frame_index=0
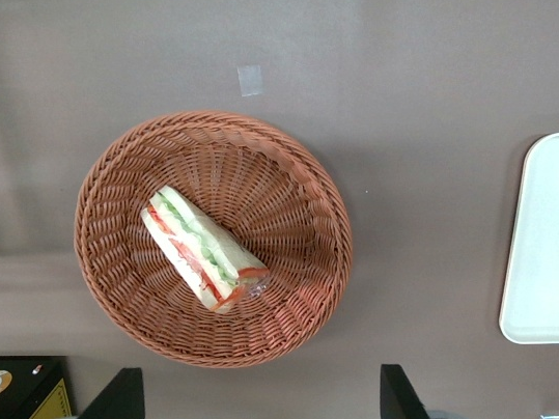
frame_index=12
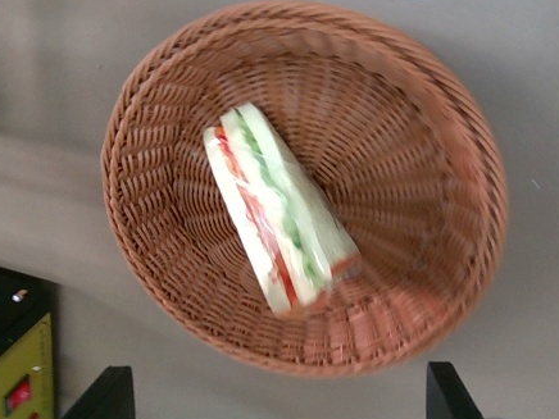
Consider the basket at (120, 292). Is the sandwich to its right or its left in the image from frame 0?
right

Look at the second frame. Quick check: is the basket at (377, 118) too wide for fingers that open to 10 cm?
yes

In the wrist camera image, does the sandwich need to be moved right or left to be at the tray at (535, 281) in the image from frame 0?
right

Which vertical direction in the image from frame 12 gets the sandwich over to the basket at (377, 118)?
up

